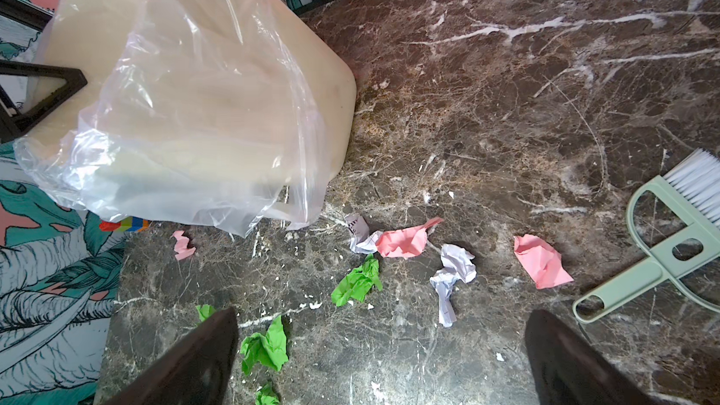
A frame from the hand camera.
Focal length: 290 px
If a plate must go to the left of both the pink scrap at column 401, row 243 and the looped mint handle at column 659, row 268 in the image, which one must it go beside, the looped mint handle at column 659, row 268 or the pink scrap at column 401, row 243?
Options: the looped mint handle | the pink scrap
the pink scrap
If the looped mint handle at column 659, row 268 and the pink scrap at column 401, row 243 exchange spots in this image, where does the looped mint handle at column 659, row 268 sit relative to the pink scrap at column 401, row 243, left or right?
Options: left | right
left
